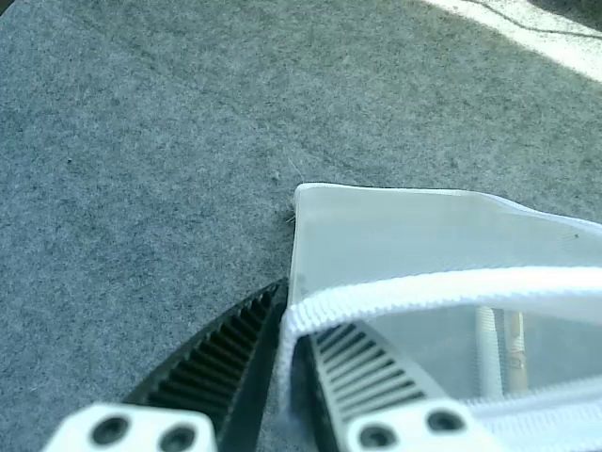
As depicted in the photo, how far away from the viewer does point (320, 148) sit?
0.315 m

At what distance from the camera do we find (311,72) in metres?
0.336

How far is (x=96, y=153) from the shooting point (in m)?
0.328

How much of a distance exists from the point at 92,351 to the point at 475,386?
0.239m

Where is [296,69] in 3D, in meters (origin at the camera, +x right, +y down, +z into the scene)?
(-0.003, -0.124, 0.338)

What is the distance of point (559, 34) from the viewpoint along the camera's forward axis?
0.328 m

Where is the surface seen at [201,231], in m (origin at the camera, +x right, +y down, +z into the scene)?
(-0.070, 0.004, 0.302)

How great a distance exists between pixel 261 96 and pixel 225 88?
0.101ft

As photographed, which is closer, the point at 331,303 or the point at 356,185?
the point at 331,303

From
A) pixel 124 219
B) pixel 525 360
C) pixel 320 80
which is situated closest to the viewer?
pixel 525 360

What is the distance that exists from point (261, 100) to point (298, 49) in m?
0.055

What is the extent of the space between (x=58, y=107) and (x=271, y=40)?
181 millimetres

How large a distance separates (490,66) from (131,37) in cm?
29.3

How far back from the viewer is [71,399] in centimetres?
27.3

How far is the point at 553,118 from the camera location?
306mm

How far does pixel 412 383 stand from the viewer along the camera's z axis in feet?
0.297

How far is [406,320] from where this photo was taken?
25.5 centimetres

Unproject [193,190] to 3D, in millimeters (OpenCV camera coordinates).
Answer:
(-79, -26, 312)

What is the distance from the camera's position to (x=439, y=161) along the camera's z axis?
0.993ft

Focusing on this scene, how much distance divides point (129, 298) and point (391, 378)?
0.791ft

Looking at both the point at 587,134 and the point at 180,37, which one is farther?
the point at 180,37

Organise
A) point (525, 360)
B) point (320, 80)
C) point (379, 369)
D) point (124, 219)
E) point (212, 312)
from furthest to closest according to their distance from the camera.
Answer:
1. point (320, 80)
2. point (124, 219)
3. point (212, 312)
4. point (525, 360)
5. point (379, 369)
